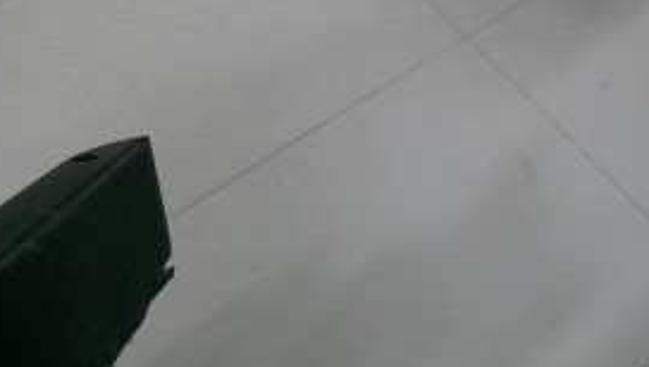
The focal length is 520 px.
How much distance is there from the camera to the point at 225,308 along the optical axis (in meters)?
0.128

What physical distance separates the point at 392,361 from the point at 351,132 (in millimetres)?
65

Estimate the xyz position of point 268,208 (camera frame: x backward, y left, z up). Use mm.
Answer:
(-140, 14, -7)

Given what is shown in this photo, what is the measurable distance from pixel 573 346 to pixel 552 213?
0.037 metres

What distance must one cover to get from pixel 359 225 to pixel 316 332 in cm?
3.0

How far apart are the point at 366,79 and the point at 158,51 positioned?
62 millimetres

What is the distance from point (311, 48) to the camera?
164 mm

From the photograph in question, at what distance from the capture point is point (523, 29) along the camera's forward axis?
16.8 cm

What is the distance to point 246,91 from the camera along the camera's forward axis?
0.156 m

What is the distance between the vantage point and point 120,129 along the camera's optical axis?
0.151 meters

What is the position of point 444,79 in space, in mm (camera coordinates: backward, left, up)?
(-159, -38, 32)

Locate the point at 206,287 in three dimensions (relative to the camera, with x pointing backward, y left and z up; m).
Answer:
(-0.130, 0.028, -0.025)

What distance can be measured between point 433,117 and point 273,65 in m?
0.051

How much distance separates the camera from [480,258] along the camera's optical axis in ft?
0.435

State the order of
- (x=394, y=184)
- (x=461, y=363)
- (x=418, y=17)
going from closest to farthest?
(x=461, y=363) < (x=394, y=184) < (x=418, y=17)

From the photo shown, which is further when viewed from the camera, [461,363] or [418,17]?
[418,17]

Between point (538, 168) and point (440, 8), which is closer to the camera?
point (538, 168)

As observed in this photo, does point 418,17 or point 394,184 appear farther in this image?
point 418,17

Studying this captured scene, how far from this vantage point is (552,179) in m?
0.143

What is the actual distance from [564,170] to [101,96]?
13.4cm

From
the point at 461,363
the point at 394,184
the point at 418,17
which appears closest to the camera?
the point at 461,363

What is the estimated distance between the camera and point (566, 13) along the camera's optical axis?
0.561ft

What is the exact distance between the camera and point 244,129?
15.0 centimetres
